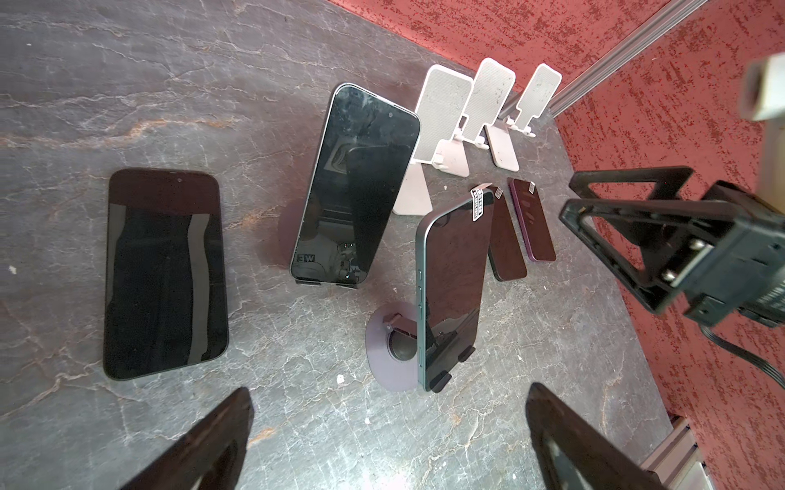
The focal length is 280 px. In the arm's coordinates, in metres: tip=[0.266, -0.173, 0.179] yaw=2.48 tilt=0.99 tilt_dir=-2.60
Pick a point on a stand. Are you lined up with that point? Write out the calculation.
Stand: at (384, 361)
Going straight down, the gripper lands at: (286, 389)
Offset right in the picture ≈ 0.093 m
Offset up in the picture ≈ 0.023 m
Picture right, in the arm's axes = (cos(yaw), sin(yaw)) = (cos(2.48), sin(2.48)) = (-0.789, 0.614)
Picture up, in the arm's axes = (-sin(yaw), cos(yaw)) = (-0.614, -0.789)
Move = offset right · picture right + offset up · picture up = 0.093 · (-0.789, 0.614) + 0.023 · (-0.614, -0.789) = (-0.087, 0.039) m
Goal = tip + move = (0.266, -0.173) + (-0.087, 0.039) = (0.179, -0.134) m
Distance to move = √((-0.087)² + 0.039²) = 0.095 m
Lined up (within 0.02 m)? 0.095 ≥ 0.02, so no
